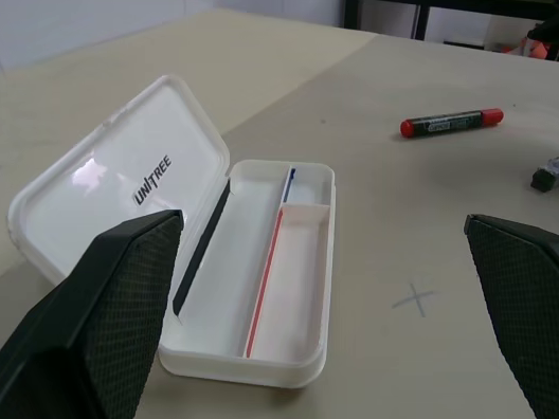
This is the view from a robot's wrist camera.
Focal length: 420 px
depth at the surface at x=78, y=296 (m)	0.064
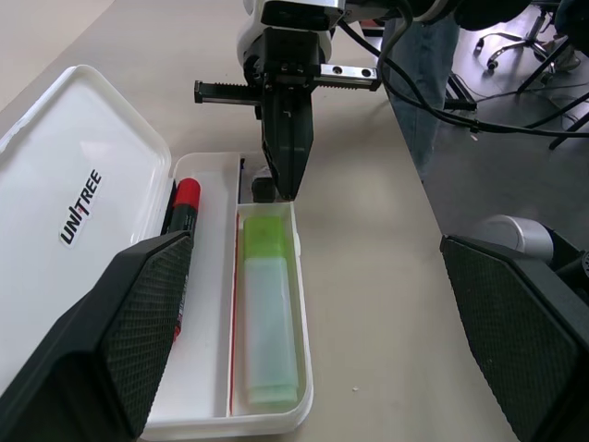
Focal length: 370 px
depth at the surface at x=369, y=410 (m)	0.172
